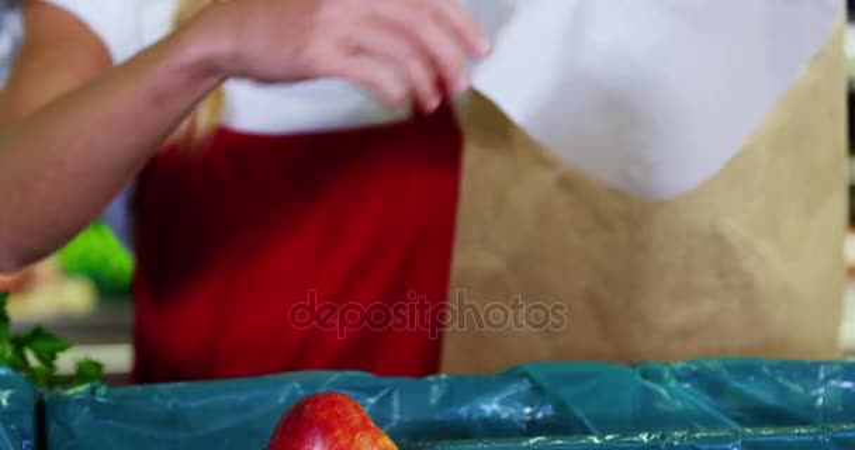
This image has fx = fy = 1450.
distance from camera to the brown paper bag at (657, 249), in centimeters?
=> Around 115.1 centimeters
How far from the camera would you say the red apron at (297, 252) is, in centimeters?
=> Around 122.7 centimeters
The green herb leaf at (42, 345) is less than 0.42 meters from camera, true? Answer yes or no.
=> No
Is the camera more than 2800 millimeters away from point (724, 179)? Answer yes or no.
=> No
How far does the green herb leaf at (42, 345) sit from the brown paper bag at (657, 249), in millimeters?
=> Around 476 millimeters
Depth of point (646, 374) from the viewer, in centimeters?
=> Around 98.0 centimeters
